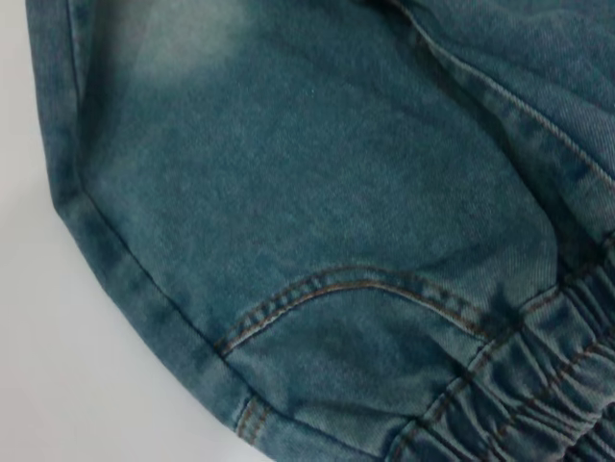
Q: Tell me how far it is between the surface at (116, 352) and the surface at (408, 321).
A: 14.7 cm
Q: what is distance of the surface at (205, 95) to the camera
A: 31.8 cm
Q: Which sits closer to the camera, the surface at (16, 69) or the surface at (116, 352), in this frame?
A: The surface at (116, 352)
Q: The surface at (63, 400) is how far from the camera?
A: 29.1 cm
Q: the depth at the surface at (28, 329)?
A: 30.2 cm
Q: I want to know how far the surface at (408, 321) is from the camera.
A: 27.6 cm
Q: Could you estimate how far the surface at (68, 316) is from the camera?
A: 30.2 cm
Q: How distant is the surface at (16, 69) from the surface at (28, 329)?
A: 16.1 cm
